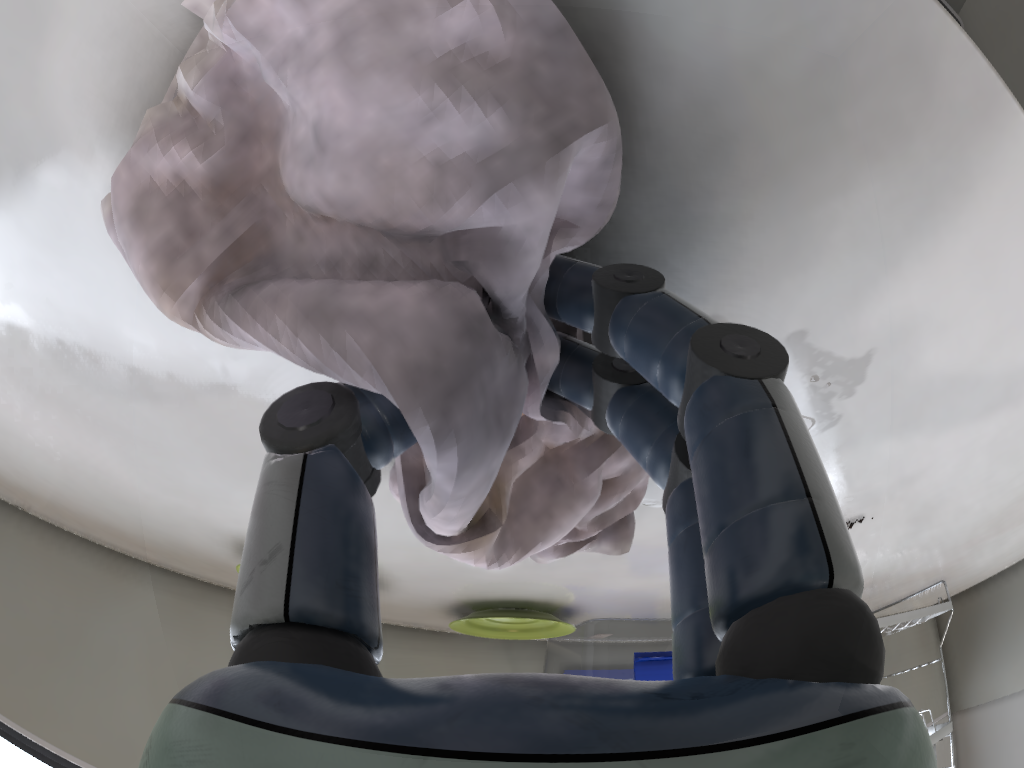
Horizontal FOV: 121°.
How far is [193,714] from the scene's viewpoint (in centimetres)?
3.1

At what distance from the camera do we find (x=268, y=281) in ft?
0.28

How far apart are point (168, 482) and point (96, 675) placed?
430 millimetres

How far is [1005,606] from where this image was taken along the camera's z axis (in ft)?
2.02

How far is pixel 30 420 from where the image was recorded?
8.49 inches

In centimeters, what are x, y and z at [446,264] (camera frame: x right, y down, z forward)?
(-1.4, -2.6, 10.1)

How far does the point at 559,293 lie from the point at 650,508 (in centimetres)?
17.7

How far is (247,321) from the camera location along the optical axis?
0.08 m

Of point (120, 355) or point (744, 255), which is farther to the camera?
point (120, 355)

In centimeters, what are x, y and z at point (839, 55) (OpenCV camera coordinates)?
(7.4, -7.4, 7.3)

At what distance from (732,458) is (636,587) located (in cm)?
36.7

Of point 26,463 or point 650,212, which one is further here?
point 26,463

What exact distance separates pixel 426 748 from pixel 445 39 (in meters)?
0.09

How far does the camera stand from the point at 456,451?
87 millimetres

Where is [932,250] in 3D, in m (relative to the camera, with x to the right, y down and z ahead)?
(0.134, -0.043, 0.109)

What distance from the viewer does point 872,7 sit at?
62 millimetres

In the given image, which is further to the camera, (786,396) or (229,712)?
(786,396)

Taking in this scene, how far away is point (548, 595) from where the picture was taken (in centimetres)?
39.5

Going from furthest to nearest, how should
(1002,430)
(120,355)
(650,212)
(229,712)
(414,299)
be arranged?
(1002,430) → (120,355) → (650,212) → (414,299) → (229,712)

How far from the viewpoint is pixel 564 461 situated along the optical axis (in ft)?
0.47

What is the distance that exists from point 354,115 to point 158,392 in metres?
0.18

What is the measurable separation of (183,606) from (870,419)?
0.70 meters

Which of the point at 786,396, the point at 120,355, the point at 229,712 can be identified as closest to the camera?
the point at 229,712
